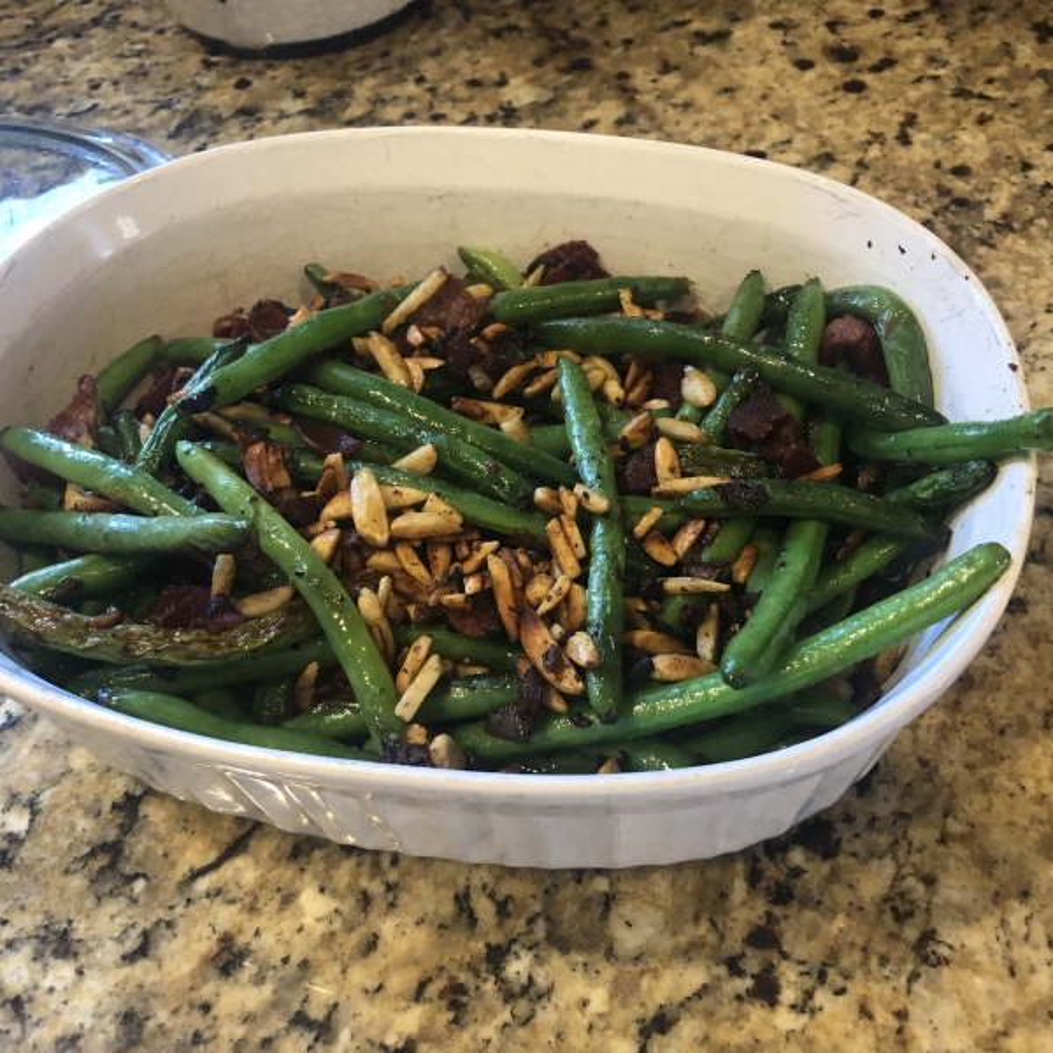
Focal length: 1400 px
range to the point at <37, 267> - 40 centimeters
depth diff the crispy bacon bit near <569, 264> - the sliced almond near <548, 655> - 9 centimeters
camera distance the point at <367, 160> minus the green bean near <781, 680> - 11 centimeters
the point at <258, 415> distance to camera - 38 centimeters
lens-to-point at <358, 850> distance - 34 centimeters
